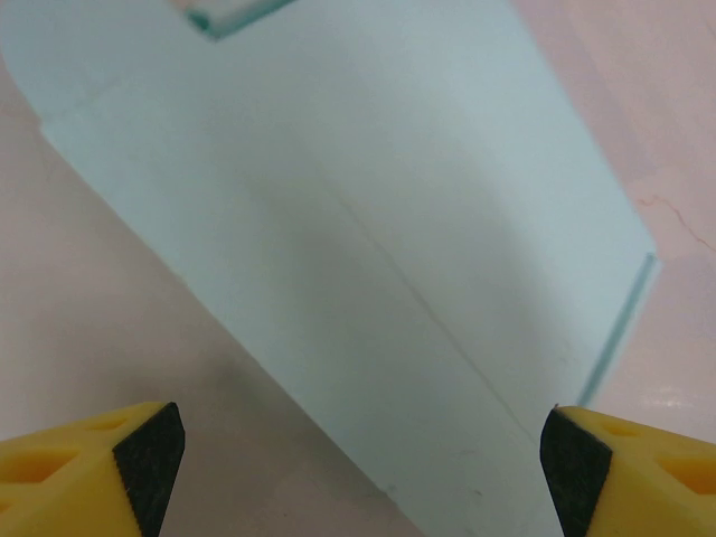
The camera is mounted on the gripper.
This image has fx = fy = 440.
Q1. What's the camera depth reading for the surface at [350, 520]?
[a] 6.7 centimetres
[b] 13.9 centimetres
[c] 59.2 centimetres
[d] 28.7 centimetres
A1. b

Q2. Report the point-to-point distance between the surface at [180, 391] and the surface at [140, 367]. I need it in centimeters.
A2. 1.2 centimetres

Q3. Camera-to-surface at [180, 391] range?
[a] 21.3 centimetres
[b] 12.0 centimetres
A3. b

Q4. How far from the camera would you say the surface at [76, 367] is?
[a] 6.6 centimetres
[b] 10.9 centimetres
A4. b

Q5. Which is the closer of the two, the surface at [36, 348] or the surface at [238, 406]?
[a] the surface at [36, 348]
[b] the surface at [238, 406]
A5. a

Q6. For this image, determine the depth of the surface at [140, 367].
[a] 11.6 centimetres
[b] 23.9 centimetres
A6. a

